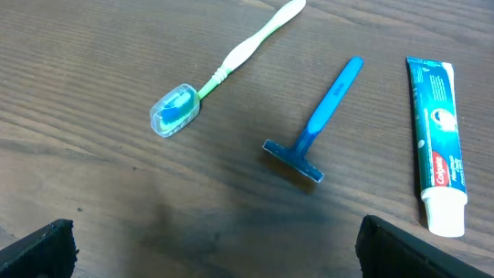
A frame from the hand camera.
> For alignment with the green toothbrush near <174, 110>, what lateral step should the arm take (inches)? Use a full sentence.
Relative to the jaws, the side-to-side position of the green toothbrush near <174, 110> is 0.9 inches to the left.
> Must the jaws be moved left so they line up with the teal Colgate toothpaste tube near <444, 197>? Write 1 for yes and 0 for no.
0
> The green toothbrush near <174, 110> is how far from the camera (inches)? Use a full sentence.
From the viewpoint of this photo, the green toothbrush near <174, 110> is 7.7 inches away.
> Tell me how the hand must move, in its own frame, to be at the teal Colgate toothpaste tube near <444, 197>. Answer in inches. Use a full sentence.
The TCP reaches the teal Colgate toothpaste tube near <444, 197> after a tool-frame translation of 5.4 inches to the right, 1.5 inches down and 2.5 inches forward.
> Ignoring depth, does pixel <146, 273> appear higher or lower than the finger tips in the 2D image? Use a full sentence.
In the 2D image, pixel <146, 273> appears lower than the finger tips.
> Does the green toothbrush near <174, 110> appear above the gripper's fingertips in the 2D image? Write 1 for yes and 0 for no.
1.
